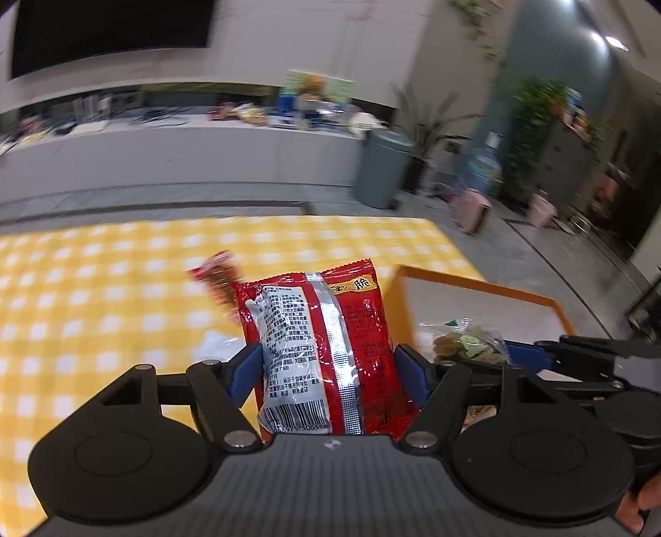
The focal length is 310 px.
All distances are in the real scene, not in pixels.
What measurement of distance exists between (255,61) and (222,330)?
5.019 ft

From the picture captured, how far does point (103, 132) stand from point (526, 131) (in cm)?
285.5

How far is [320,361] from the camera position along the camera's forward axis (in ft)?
0.40

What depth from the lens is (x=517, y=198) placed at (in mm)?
2254

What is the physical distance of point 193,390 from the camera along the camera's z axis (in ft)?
0.26

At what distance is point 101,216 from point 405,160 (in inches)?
58.65

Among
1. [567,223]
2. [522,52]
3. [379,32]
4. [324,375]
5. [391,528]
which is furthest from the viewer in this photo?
[567,223]

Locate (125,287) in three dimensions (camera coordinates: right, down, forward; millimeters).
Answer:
(-291, 13, 366)

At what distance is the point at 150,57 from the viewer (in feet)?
3.43

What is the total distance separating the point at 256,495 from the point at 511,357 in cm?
18.6

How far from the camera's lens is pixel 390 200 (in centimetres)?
162.6

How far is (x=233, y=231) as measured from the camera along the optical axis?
0.52 metres

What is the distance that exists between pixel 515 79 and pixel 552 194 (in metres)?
1.18

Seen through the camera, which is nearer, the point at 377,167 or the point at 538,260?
the point at 377,167

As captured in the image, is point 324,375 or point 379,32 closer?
point 324,375

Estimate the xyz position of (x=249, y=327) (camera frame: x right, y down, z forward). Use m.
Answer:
(-0.039, 0.023, 0.139)

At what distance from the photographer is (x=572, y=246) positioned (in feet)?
7.41

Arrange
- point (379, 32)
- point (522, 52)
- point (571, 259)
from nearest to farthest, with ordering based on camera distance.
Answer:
point (379, 32) → point (522, 52) → point (571, 259)

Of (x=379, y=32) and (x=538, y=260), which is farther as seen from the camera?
(x=538, y=260)

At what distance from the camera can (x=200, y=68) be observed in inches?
47.55

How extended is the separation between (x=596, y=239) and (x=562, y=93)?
2223 mm

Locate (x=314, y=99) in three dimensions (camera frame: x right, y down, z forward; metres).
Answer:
(-0.091, -0.944, 1.439)

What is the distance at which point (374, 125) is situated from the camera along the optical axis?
5.043 ft
